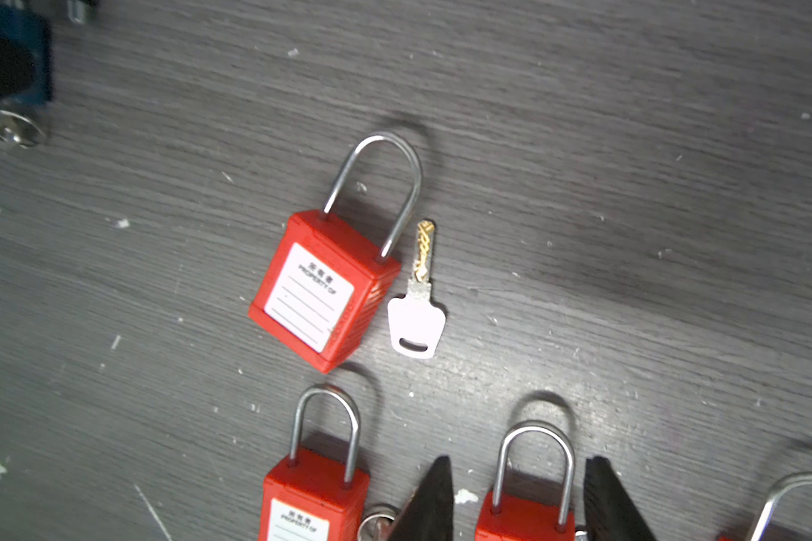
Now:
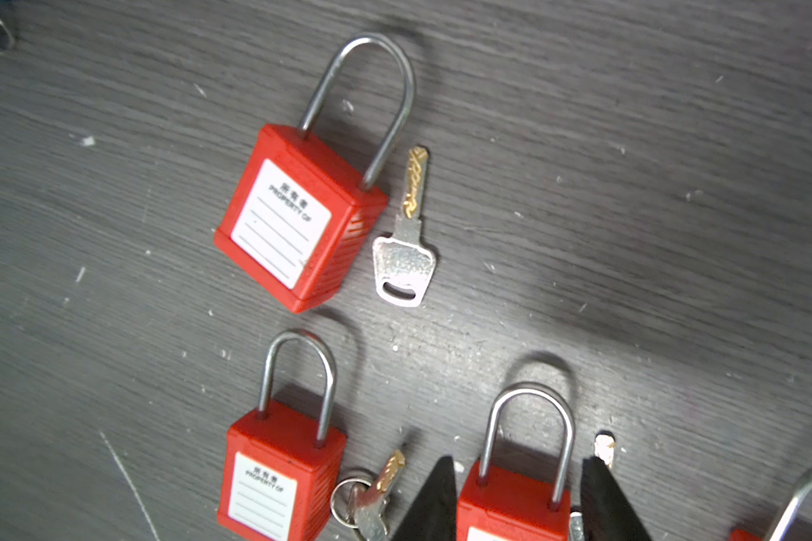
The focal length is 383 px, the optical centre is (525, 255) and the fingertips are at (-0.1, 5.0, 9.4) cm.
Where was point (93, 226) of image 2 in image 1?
[128, 298]
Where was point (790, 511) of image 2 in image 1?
[764, 518]
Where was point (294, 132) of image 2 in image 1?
[316, 215]
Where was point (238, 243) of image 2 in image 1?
[271, 315]
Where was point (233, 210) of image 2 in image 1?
[266, 287]
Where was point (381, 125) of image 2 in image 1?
[391, 202]
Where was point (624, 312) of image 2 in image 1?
[612, 354]
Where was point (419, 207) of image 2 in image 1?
[428, 272]
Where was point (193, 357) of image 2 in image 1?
[224, 412]
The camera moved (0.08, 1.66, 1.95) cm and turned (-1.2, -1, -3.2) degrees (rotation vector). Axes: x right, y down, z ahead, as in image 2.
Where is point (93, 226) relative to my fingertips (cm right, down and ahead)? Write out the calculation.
In image 1: (128, 298)
Lens distortion: small
With the camera's turn undone = (128, 298) rotated by (1.2, 1, 3.2) degrees = (141, 268)
Parallax in x = 141 - 93 = 48 px
Pixels from centre = 141 - 525 = -384 px
Depth = (focal length · move right - pixels from centre · move ahead) / parallax = (383 · 0.08 - (-384) · 1.95) / 48 = (30.64 - (-748.8)) / 48 = 779.44 / 48 = 16.2 cm
Right of the camera = (x - centre x) · depth / focal length = (93 - 525) · 16.2 / 383 = -18.3 cm
Down from the camera = (y - centre y) · depth / focal length = (226 - 255) · 16.2 / 383 = -1.2 cm
Offset = (right, down, depth) - fingertips = (-18.3, -1.2, 16.2) - (-0.1, 5.0, 9.4) = (-18.2, -6.2, 6.8) cm
Between the fingers? no
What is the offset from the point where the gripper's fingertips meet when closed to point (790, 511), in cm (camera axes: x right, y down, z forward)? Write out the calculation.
In image 1: (764, 518)
Lens distortion: small
With the camera's turn undone = (764, 518) rotated by (1.2, 1, 3.2) degrees = (755, 522)
Parallax in x = 755 - 790 = -35 px
Pixels from centre = 755 - 525 = 230 px
Depth = (focal length · move right - pixels from centre · move ahead) / parallax = (383 · 0.08 - 230 · 1.95) / (-35) = (30.64 - 448.5) / (-35) = -417.86 / (-35) = 11.9 cm
Right of the camera ≈ 8.3 cm
Down from the camera ≈ 7.5 cm
Offset = (right, down, depth) - fingertips = (8.3, 7.5, 11.9) - (-0.1, 5.0, 9.4) = (8.4, 2.5, 2.5) cm
Between the fingers? no
